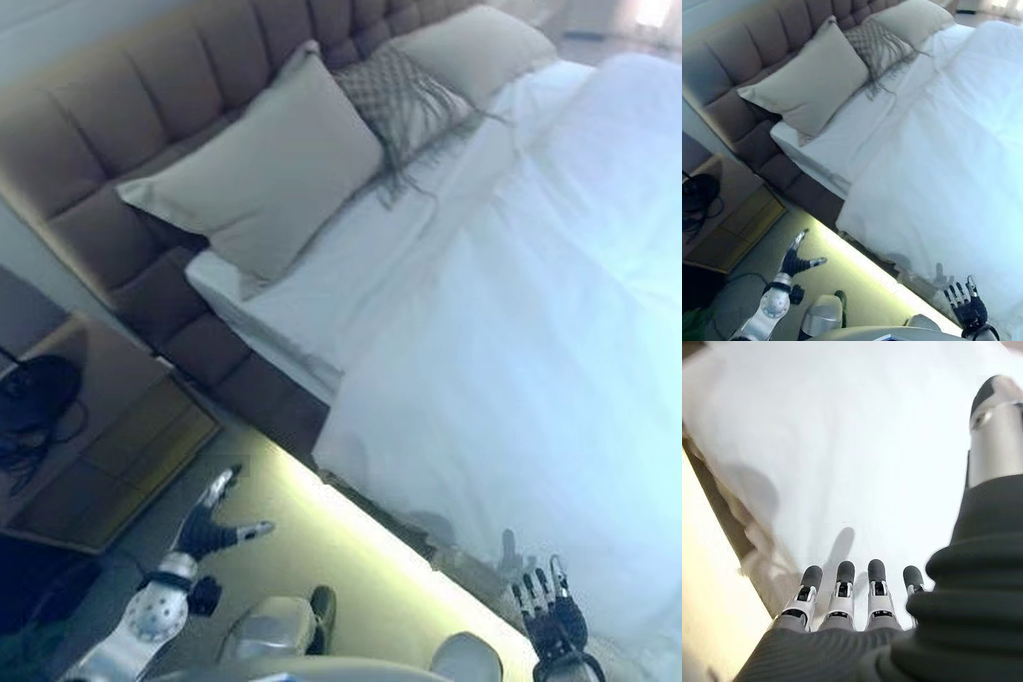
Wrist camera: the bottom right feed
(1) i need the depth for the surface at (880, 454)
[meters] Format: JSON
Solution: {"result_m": 0.230}
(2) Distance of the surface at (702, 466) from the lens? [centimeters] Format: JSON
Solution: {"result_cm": 42.0}
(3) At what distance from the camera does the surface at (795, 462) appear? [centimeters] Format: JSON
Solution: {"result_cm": 24.9}
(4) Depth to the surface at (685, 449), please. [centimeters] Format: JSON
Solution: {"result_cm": 43.5}
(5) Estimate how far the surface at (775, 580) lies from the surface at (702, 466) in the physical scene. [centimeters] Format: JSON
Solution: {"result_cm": 27.3}
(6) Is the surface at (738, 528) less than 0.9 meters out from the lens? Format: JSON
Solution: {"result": true}
